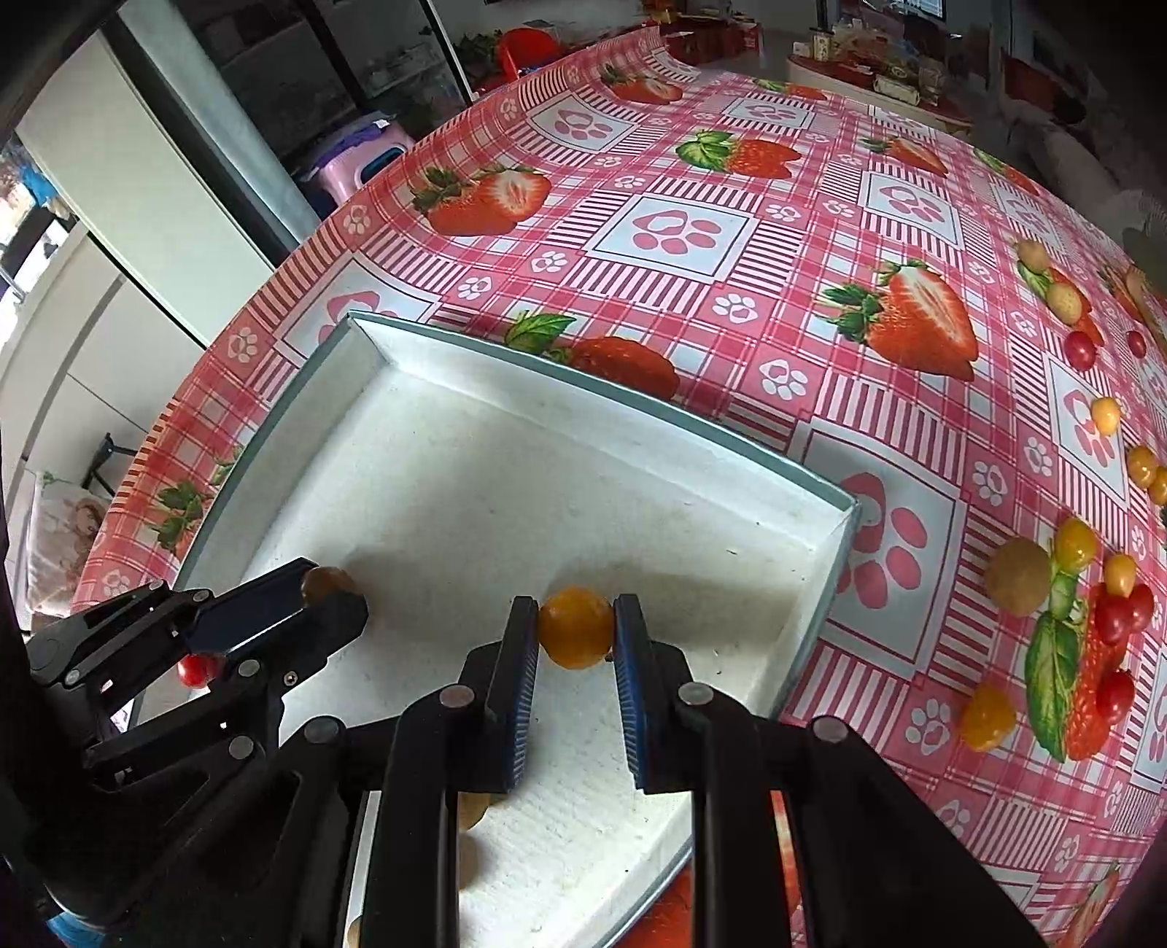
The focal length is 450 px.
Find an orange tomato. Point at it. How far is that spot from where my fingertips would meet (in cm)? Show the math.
Where the fingertips would meet: pixel (575, 622), depth ≈ 12.9 cm
Orange tomato: pixel (577, 620), depth ≈ 11.2 cm
Ahead = object depth - fingertip depth = 11.2 - 12.9 = -1.7 cm
Right of the fingertips ≈ 0.0 cm
Down from the fingertips ≈ -0.5 cm
Straight-line distance = sqrt(ahead^2 + right^2 + down^2) = sqrt((-1.7)^2 + 0.0^2 + (-0.5)^2) = 1.8 cm
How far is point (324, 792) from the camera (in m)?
0.051
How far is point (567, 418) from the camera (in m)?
0.146
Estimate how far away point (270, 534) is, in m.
0.174
